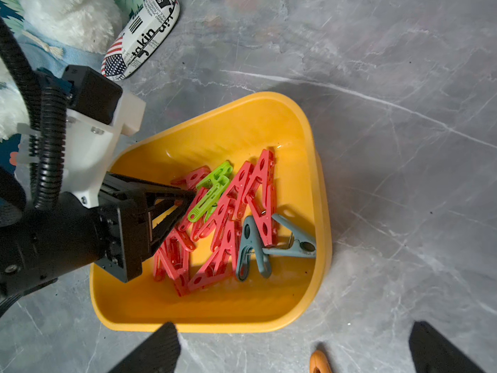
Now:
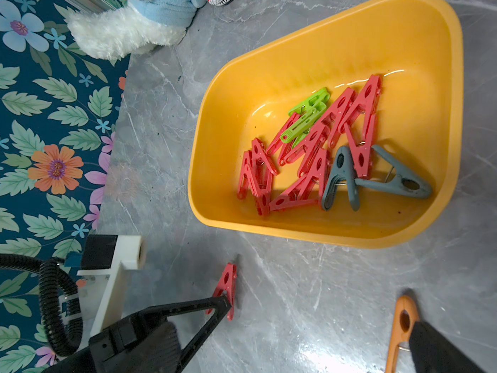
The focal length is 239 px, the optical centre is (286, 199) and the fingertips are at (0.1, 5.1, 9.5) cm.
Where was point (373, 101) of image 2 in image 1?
[267, 173]
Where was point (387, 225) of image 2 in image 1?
[297, 286]
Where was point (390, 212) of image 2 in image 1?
[299, 272]
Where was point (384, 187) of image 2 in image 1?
[287, 252]
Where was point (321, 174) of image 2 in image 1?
[232, 246]
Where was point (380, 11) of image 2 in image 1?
[253, 105]
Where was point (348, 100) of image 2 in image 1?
[247, 172]
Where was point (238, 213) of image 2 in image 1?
[157, 298]
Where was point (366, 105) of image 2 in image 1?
[262, 177]
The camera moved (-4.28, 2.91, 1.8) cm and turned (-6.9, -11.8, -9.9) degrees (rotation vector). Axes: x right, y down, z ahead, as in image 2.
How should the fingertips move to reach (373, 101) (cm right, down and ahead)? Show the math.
Match in image 1: (267, 173)
Lens distortion: small
Without the rotation = (267, 173) rotated by (6.9, 11.8, 9.9) degrees = (324, 144)
Shift in x = 324 - 373 = -49 px
Pixels from centre = 324 - 286 = 38 px
Depth = (focal length × move right - pixels from centre × move ahead) / shift = (239 × (-4.28) - 38 × 1.8) / (-49) = (-1022.92 - 68.4) / (-49) = -1091.32 / (-49) = 22.3 cm
Right of the camera ≈ 8.0 cm
Down from the camera ≈ -8.5 cm
Offset = (right, down, depth) - fingertips = (8.0, -8.5, 22.3) - (0.1, 5.1, 9.5) = (7.9, -13.6, 12.8) cm
Would closing now pinch that exact spot? no
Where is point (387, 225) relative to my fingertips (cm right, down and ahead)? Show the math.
Match in image 1: (297, 286)
Lens distortion: small
Without the rotation = (297, 286) rotated by (6.9, 11.8, 9.9) degrees = (333, 261)
Shift in x = 333 - 387 = -54 px
Pixels from centre = 333 - 286 = 47 px
Depth = (focal length × move right - pixels from centre × move ahead) / shift = (239 × (-4.28) - 47 × 1.8) / (-54) = (-1022.92 - 84.6) / (-54) = -1107.52 / (-54) = 20.5 cm
Right of the camera ≈ 8.6 cm
Down from the camera ≈ 2.0 cm
Offset = (right, down, depth) - fingertips = (8.6, 2.0, 20.5) - (0.1, 5.1, 9.5) = (8.5, -3.1, 11.0) cm
Would closing now pinch that exact spot? no
